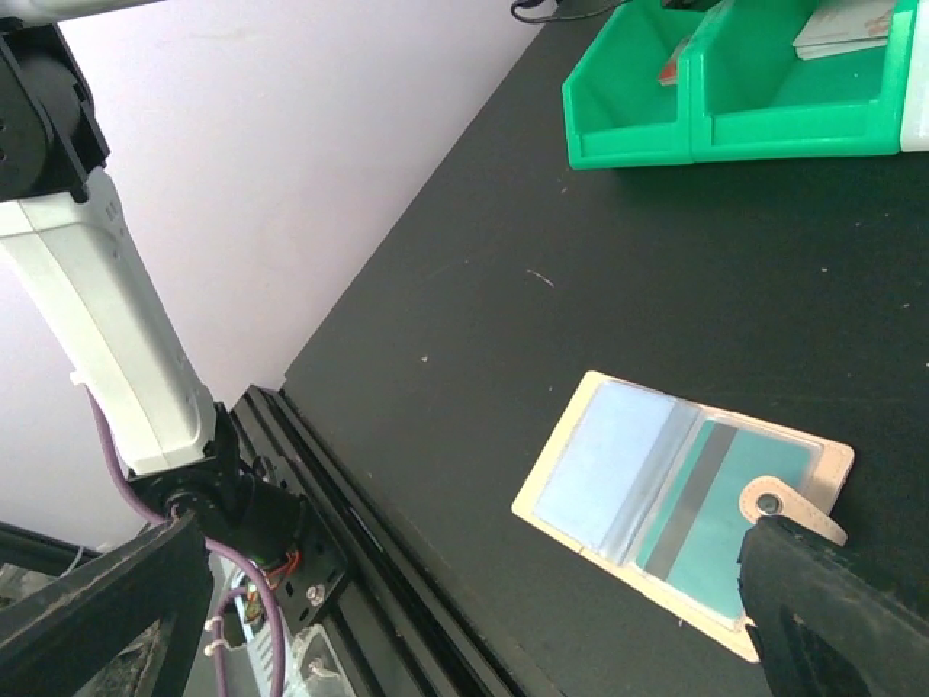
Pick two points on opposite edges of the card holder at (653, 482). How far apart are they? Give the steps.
True size ≈ 10.3 cm
Opposite edges: (633, 586), (739, 414)
Size in pixels = √((739 - 633)² + (586 - 414)²) = 202 px
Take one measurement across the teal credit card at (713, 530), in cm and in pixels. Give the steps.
True size ≈ 8.5 cm
Opposite edges: (685, 593), (758, 433)
Size in pixels = √((758 - 685)² + (593 - 433)²) = 176 px
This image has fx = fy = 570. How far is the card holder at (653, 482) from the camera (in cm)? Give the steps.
Depth = focal length · true size / size in pixels = 570 · 10.3 / 202 = 29.1 cm
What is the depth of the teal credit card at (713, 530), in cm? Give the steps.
Depth = focal length · true size / size in pixels = 570 · 8.5 / 176 = 27.5 cm
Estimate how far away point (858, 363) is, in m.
0.271
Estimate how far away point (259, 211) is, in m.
0.715
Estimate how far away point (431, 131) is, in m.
0.802
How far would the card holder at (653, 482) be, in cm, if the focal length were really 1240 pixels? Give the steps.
Depth = focal length · true size / size in pixels = 1240 · 10.3 / 202 = 63.2 cm
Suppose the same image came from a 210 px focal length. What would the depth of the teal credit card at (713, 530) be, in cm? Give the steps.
Depth = focal length · true size / size in pixels = 210 · 8.5 / 176 = 10.1 cm
